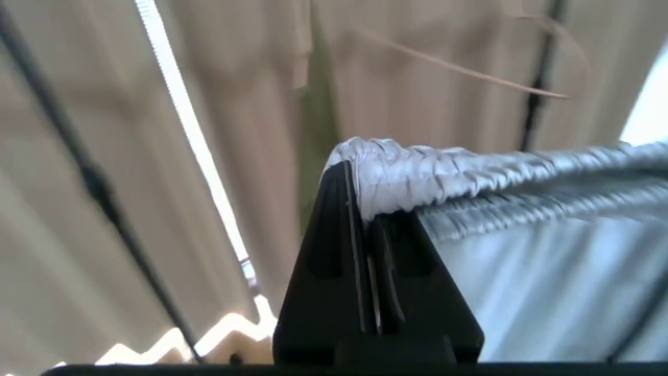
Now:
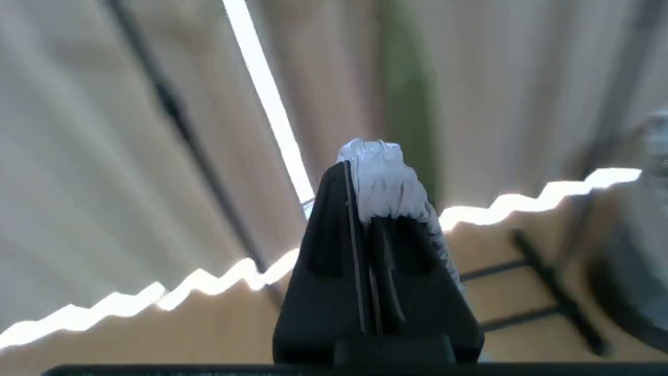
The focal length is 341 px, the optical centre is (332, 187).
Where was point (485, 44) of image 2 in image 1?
[425, 119]
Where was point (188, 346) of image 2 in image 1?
out of view
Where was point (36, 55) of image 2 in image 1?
out of view
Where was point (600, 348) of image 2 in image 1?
out of view
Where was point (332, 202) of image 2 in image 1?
on the gripper
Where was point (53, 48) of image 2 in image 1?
out of view
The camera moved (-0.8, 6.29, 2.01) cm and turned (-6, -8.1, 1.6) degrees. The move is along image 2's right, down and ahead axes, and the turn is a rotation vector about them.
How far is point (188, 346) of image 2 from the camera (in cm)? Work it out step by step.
In image 1: out of view, so can't triangulate
Depth by eye ≈ 108.1 cm
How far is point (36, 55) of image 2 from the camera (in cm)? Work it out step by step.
In image 1: out of view, so can't triangulate
Depth by eye ≈ 67.6 cm
